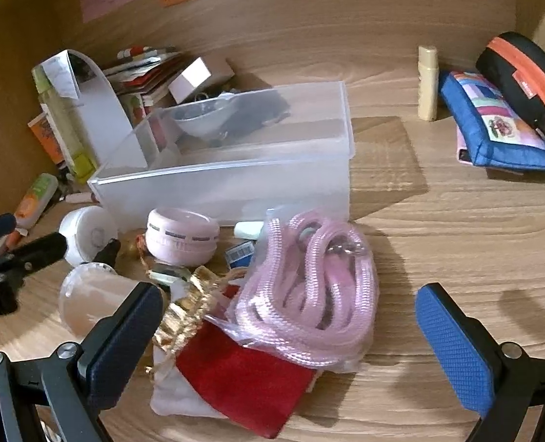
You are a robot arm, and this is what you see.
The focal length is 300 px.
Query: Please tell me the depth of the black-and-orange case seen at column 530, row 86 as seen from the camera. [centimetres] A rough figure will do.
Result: 19
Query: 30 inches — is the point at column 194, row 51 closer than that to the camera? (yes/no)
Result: yes
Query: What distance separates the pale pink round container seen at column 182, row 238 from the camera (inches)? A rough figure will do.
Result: 9
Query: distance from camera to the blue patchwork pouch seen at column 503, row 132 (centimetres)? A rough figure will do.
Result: 22
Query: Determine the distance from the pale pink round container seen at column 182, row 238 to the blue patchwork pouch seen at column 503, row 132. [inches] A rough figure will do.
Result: 12
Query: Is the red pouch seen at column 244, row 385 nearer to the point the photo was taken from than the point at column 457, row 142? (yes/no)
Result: yes
